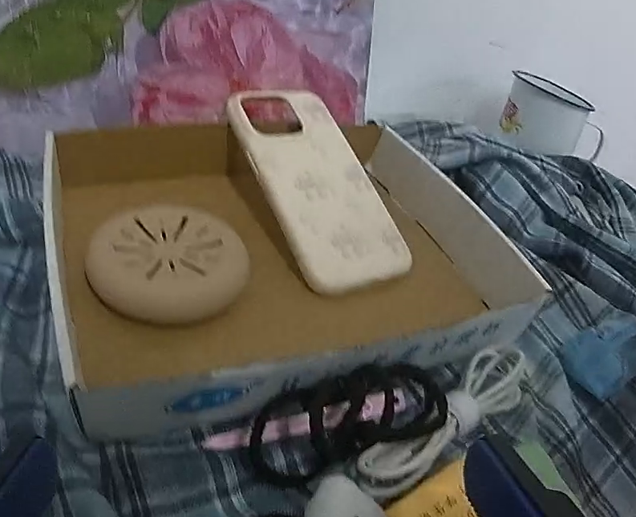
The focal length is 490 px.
The nearer to the camera, of the spot at pixel (334, 427) and the spot at pixel (404, 131), is the spot at pixel (334, 427).
Seen from the camera, the spot at pixel (260, 160) lies at a depth of 283 millimeters.
The range from the camera to the spot at pixel (99, 89) is 312 millimeters.
The z-distance from the camera to the spot at pixel (331, 413) is 194 millimeters.
A string stretched from the spot at pixel (260, 160) to the spot at pixel (404, 131) would measure 201 millimeters.
The camera depth at the spot at pixel (232, 189) is 315 millimeters.
